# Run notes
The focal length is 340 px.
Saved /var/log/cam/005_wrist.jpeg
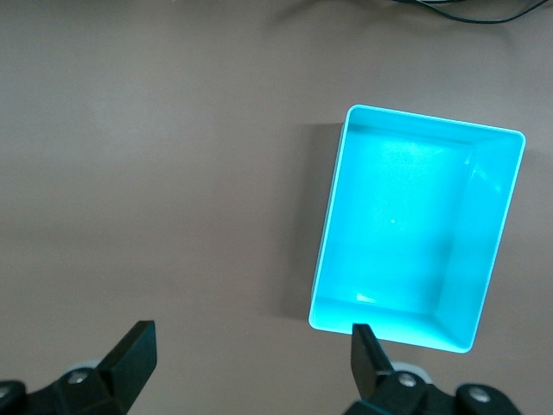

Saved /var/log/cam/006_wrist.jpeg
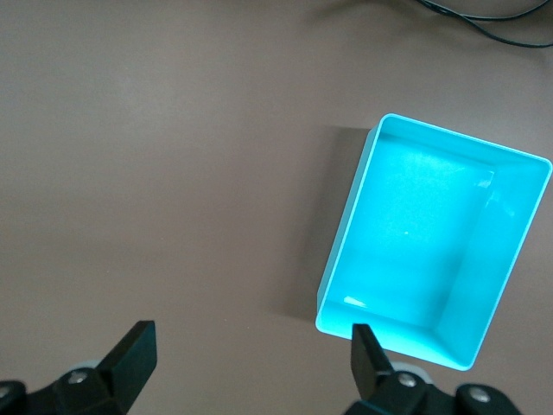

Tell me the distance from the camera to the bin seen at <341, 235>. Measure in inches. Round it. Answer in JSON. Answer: {"answer_in": 20}
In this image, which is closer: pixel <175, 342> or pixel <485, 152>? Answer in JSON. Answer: {"answer": "pixel <485, 152>"}
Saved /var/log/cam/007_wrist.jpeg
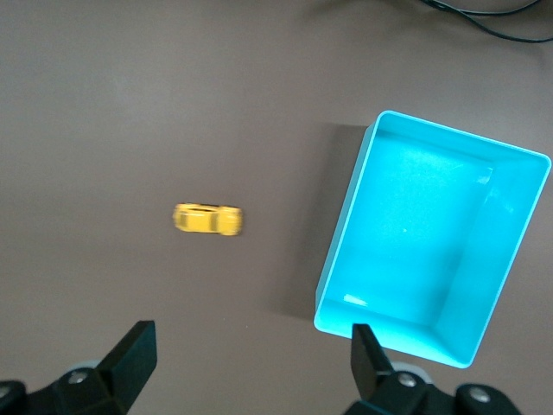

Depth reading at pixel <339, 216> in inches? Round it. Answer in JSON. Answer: {"answer_in": 22}
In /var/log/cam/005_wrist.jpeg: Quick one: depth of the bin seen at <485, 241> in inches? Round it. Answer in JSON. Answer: {"answer_in": 19}
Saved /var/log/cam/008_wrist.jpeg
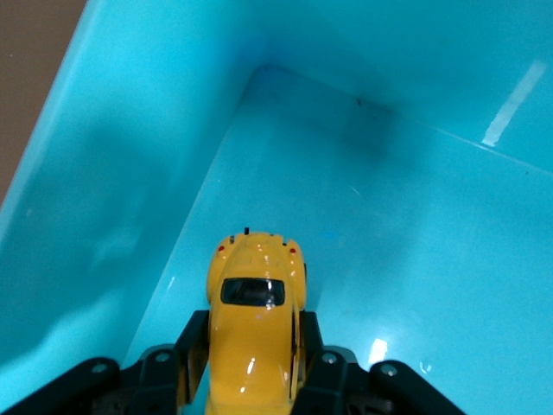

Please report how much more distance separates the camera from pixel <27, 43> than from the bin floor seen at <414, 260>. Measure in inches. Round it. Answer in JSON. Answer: {"answer_in": 2}
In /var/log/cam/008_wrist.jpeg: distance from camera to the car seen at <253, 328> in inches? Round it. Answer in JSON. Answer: {"answer_in": 5}
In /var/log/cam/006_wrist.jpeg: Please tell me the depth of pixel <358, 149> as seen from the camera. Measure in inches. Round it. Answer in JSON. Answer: {"answer_in": 21}
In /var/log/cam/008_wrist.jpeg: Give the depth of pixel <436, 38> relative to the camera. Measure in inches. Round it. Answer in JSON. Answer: {"answer_in": 5}
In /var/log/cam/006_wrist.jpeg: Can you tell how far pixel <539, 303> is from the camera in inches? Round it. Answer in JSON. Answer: {"answer_in": 23}
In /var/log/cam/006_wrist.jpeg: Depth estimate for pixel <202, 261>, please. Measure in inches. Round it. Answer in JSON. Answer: {"answer_in": 23}
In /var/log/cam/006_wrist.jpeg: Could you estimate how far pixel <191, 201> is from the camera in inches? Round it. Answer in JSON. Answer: {"answer_in": 22}
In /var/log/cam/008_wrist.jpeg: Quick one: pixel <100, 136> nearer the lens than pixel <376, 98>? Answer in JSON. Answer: {"answer": true}
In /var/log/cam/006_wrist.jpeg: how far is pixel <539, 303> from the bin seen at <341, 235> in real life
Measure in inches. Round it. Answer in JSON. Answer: {"answer_in": 15}
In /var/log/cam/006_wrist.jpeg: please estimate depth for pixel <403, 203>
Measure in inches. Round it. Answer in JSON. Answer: {"answer_in": 22}
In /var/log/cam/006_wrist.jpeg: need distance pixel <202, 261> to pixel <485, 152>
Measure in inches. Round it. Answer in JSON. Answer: {"answer_in": 19}
